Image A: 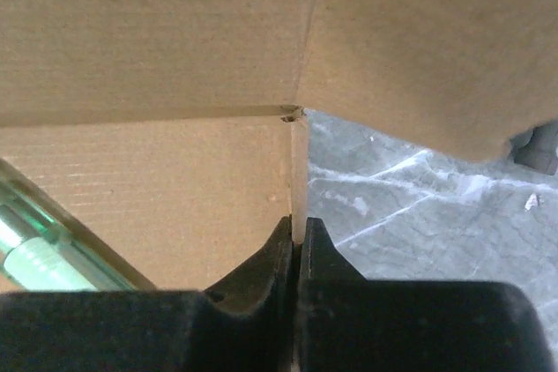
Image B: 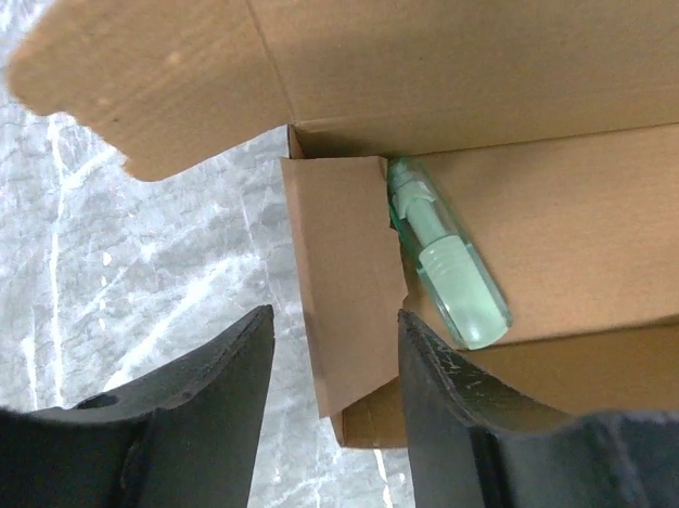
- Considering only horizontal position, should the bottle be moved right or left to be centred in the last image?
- left
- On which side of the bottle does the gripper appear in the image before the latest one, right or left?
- right
